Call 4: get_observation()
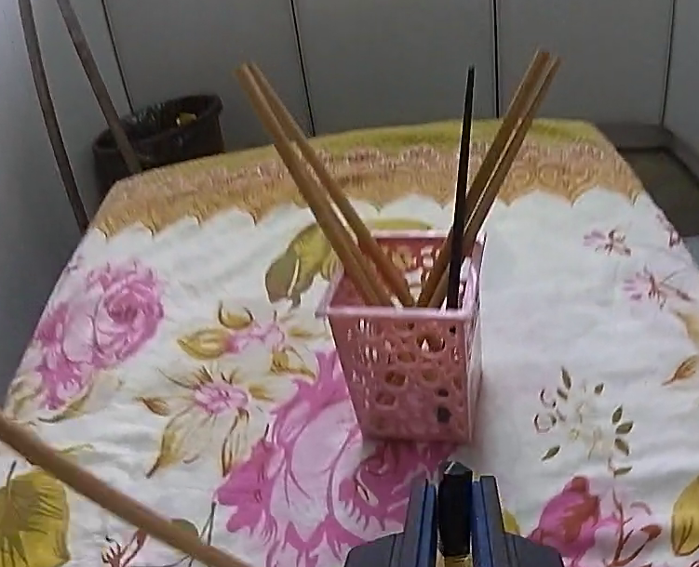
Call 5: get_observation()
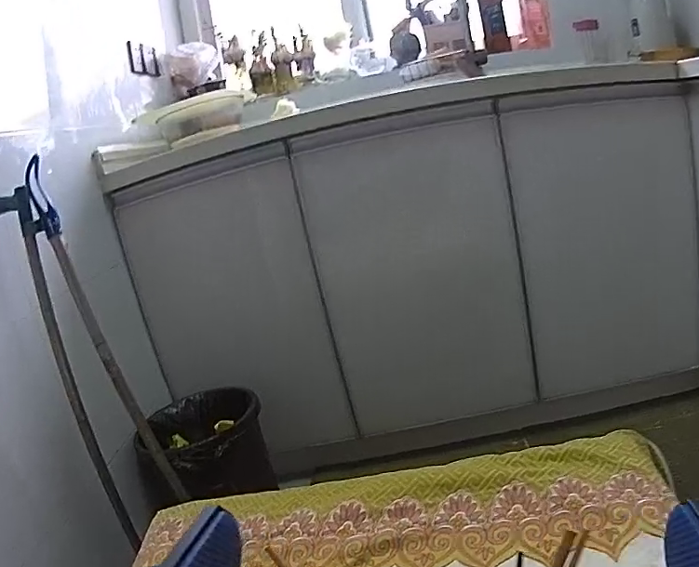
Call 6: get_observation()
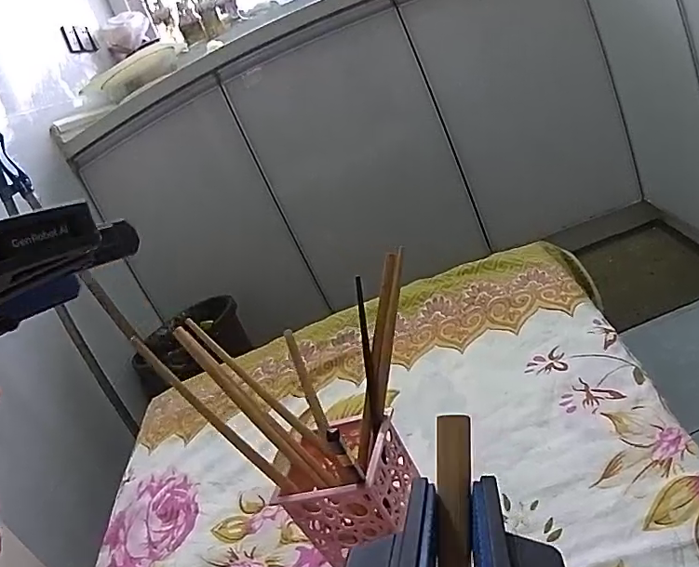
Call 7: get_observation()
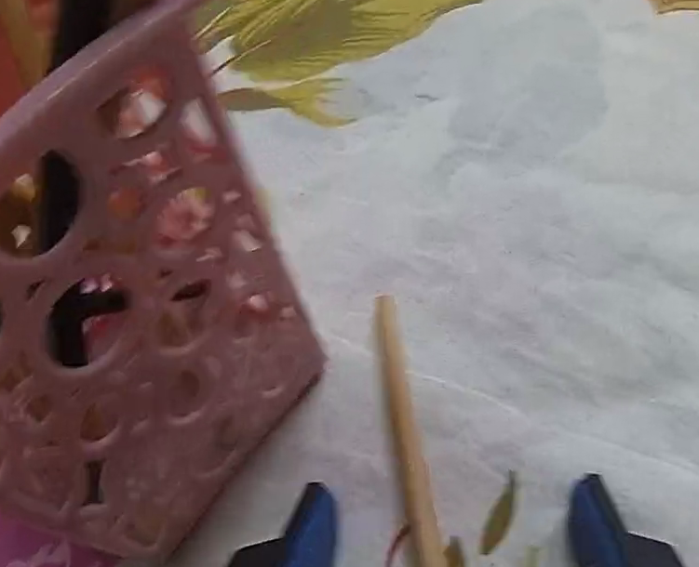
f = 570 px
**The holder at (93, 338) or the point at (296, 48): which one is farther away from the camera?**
point at (296, 48)

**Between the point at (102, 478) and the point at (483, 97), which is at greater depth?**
point at (483, 97)

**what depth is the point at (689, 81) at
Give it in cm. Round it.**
17

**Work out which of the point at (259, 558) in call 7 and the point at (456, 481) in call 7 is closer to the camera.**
point at (259, 558) in call 7

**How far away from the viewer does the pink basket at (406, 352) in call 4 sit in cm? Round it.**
29

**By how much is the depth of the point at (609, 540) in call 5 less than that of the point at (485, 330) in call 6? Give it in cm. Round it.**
15

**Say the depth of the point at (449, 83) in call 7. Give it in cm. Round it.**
18

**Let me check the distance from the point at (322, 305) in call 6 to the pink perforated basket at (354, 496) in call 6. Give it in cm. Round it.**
104

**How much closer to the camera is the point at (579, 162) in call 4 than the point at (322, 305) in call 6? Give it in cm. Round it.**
81

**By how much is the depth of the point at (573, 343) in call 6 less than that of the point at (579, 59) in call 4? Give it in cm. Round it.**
60

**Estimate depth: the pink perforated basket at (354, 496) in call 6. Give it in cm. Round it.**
34

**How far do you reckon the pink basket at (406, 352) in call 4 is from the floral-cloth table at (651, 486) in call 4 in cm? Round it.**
16

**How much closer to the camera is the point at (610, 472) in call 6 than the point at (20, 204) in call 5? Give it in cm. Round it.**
33

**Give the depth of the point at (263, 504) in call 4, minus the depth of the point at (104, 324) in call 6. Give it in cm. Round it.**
-84

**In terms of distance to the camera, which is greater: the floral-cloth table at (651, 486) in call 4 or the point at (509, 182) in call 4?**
point at (509, 182) in call 4

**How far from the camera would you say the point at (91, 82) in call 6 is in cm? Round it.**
140

